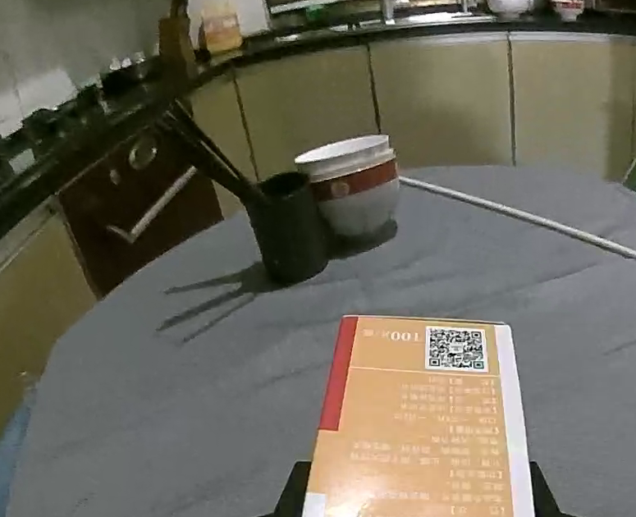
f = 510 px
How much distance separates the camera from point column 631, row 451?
27.7 cm
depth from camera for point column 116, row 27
178.2 cm
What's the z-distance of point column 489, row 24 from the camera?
135.6 cm
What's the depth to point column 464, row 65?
142.2 cm
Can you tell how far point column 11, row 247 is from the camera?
61.4 cm
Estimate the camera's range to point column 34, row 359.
62.4 cm
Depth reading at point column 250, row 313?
52.5 cm
